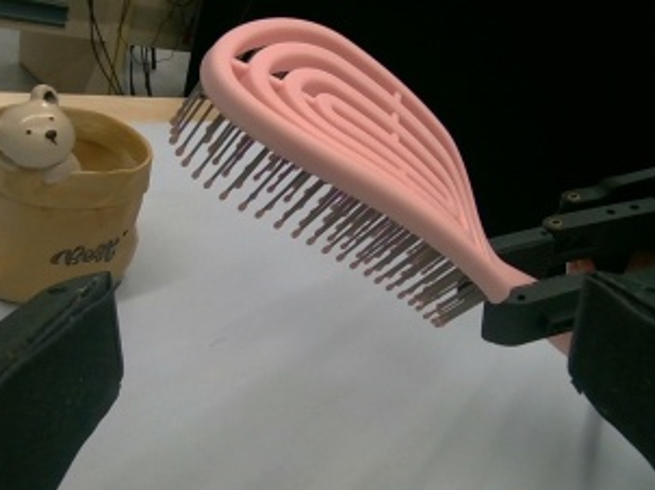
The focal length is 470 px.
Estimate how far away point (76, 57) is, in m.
1.600
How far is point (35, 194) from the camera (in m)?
0.197
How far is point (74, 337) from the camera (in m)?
0.074
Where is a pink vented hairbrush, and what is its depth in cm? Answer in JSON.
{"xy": [306, 131], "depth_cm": 11.9}
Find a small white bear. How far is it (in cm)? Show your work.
Position in the image: (31, 137)
Opposite edges: (0, 162), (69, 121)
Apparent size = sqrt((69 - 0)^2 + (162 - 121)^2) = 80 px
Real size ≈ 3.3 cm
Distance from the camera = focal length * real size / apparent size = 470 * 3.3 / 80 = 19.4 cm
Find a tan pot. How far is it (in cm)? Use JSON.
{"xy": [44, 233], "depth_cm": 20.9}
